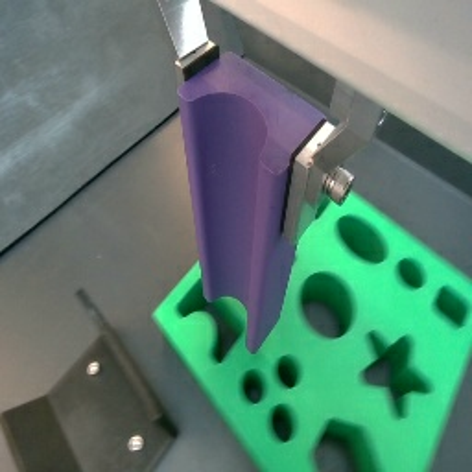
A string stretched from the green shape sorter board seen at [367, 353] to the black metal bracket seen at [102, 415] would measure twenty-five centimetres.
